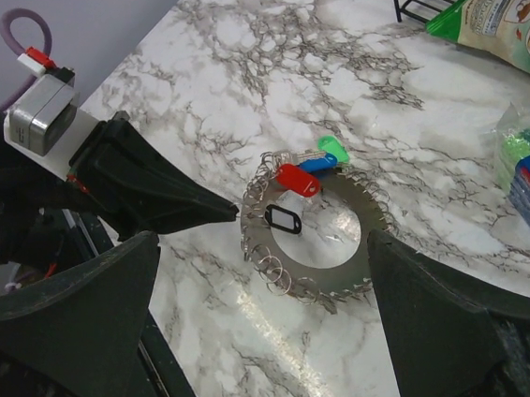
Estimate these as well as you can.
Input: will need to grip the red tag at (290, 176), how wide is it
Output: ~22 mm
Input: Find the distance between the black tag at (280, 218) and the camera.
Output: ~349 mm
